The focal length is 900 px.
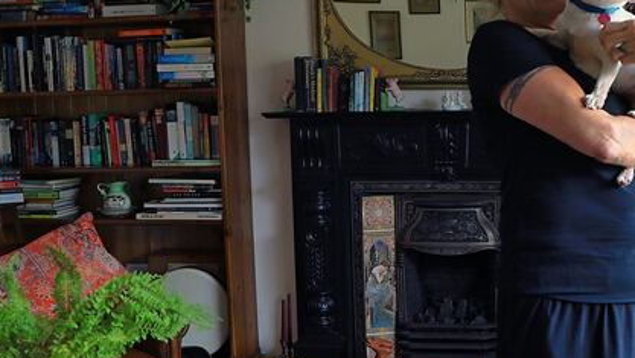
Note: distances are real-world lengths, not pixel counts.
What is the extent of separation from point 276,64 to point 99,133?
0.83 metres

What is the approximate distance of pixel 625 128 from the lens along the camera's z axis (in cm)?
128

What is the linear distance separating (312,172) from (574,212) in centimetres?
247

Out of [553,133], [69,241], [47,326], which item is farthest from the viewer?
[69,241]

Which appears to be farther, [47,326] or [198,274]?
[198,274]

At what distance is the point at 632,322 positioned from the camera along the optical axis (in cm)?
133

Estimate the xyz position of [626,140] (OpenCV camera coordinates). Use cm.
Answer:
(44, -5, 128)

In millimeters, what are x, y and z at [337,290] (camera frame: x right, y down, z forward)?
(85, 473, 3824)

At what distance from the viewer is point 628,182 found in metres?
1.35

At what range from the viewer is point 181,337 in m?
3.38

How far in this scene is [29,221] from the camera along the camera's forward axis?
409 centimetres

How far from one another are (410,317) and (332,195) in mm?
620

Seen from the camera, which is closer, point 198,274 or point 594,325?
point 594,325

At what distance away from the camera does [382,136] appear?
3.68 m

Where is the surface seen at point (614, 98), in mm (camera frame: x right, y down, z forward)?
(474, -129, 1420)

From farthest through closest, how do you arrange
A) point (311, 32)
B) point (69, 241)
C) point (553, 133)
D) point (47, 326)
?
point (311, 32), point (69, 241), point (47, 326), point (553, 133)

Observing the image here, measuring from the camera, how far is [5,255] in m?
3.31

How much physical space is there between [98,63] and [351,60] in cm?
109

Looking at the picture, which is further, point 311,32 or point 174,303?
point 311,32

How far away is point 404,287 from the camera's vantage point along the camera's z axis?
12.5 ft

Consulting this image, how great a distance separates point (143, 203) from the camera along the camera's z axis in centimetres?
414

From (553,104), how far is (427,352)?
2662 millimetres

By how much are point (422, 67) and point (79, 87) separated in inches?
58.7
